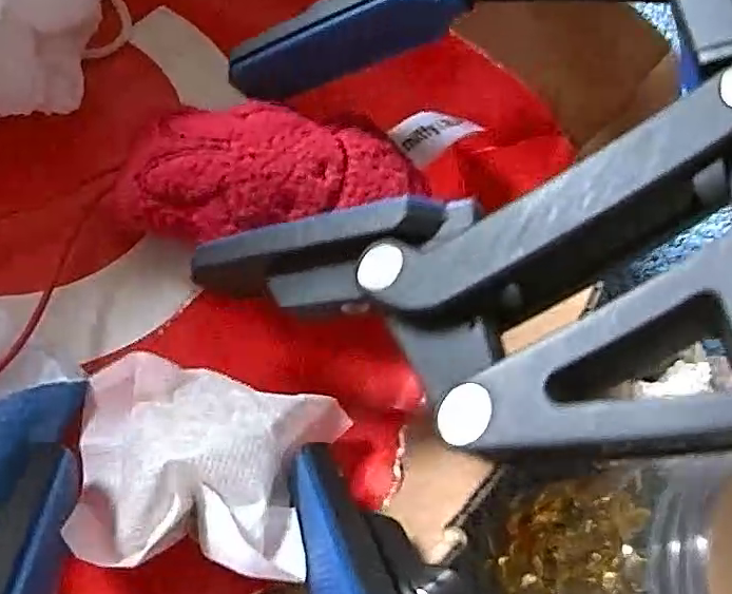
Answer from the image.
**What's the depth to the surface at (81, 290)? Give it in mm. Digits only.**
142

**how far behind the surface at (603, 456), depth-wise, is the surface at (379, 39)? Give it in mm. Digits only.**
58

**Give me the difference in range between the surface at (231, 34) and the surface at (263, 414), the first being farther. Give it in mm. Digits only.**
71

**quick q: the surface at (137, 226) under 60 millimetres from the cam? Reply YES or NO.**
NO.

